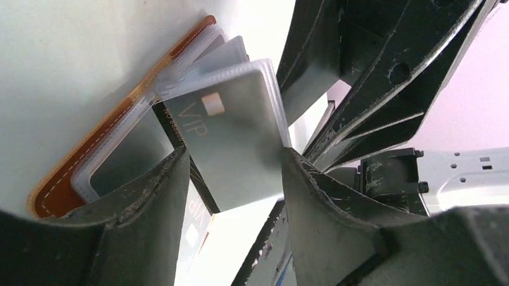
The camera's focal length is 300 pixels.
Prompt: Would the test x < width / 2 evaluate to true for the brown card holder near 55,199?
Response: Yes.

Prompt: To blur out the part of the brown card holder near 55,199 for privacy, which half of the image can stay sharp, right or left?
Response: Right.

